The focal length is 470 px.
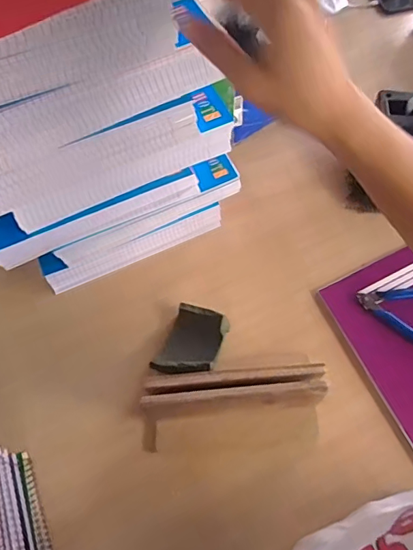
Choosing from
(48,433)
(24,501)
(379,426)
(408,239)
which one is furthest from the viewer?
(48,433)

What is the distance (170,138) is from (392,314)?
0.384 meters

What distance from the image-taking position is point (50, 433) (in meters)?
0.684

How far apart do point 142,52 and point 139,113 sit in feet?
0.244

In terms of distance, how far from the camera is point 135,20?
34.7 cm

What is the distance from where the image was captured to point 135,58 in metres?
0.386

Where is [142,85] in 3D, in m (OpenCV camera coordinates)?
(-0.059, -0.174, 0.420)

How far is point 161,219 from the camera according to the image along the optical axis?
0.639 m

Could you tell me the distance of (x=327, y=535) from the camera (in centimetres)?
48.7

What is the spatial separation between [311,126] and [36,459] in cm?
58.1

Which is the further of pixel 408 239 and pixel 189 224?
pixel 189 224

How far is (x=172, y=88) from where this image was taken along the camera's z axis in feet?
1.424

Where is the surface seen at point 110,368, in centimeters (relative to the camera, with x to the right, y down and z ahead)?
(-13.0, 12.5, 69.4)

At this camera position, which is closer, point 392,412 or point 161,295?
point 392,412

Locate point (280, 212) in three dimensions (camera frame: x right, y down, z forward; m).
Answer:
(0.112, -0.095, 0.702)

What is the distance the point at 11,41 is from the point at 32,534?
0.477 metres

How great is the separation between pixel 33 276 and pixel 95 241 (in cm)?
14.0

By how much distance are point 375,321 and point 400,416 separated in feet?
0.395

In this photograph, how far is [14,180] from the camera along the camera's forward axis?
454 millimetres

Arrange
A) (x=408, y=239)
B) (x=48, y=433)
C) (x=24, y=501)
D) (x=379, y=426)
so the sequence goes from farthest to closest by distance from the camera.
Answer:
(x=48, y=433)
(x=379, y=426)
(x=24, y=501)
(x=408, y=239)

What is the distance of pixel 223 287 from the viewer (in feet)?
2.308

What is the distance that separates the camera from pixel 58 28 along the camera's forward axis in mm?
327

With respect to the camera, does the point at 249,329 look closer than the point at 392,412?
No
